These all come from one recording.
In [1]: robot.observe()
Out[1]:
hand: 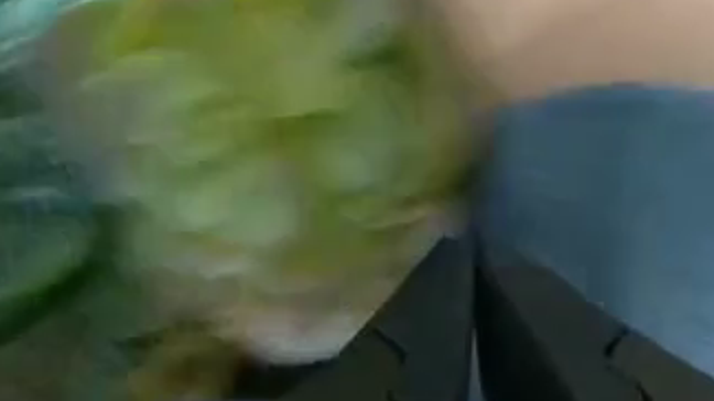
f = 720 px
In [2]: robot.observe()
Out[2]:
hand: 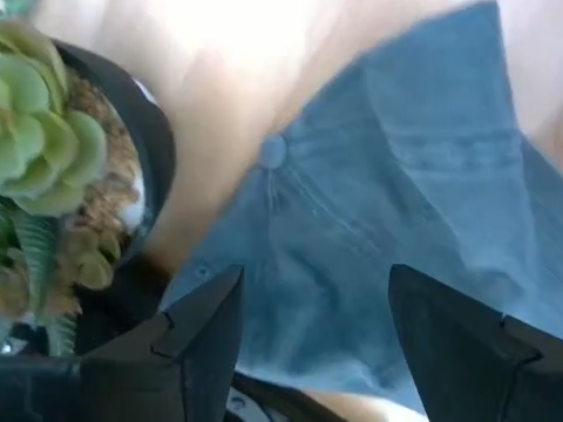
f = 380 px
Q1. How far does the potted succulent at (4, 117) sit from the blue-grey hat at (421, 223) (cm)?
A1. Best guess: 15.3 cm.

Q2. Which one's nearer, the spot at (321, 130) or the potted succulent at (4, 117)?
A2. That's the potted succulent at (4, 117).

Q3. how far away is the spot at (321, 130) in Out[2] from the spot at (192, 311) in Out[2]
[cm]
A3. 11.1 cm

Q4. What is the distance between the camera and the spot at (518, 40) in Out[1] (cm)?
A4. Roughly 17.2 cm from the viewpoint.

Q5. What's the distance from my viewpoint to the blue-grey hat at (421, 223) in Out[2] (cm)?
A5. The camera is 14.9 cm from the blue-grey hat at (421, 223) in Out[2].

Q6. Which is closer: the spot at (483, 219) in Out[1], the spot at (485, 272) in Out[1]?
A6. The spot at (485, 272) in Out[1] is closer.

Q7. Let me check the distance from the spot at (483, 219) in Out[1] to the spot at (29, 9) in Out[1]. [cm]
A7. They're about 12.9 cm apart.

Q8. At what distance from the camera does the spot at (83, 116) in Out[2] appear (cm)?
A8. Close to 12.9 cm.

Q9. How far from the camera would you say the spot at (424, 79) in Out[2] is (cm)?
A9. The camera is 13.8 cm from the spot at (424, 79) in Out[2].

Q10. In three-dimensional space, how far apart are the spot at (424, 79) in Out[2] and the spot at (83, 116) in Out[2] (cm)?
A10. ~12.1 cm

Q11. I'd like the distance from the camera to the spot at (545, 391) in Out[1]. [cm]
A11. It's roughly 6.6 cm from the lens.

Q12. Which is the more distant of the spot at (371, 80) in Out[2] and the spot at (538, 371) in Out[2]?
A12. The spot at (371, 80) in Out[2] is farther.

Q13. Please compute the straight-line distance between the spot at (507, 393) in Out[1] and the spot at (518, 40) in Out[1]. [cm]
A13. About 11.4 cm, straight-line.

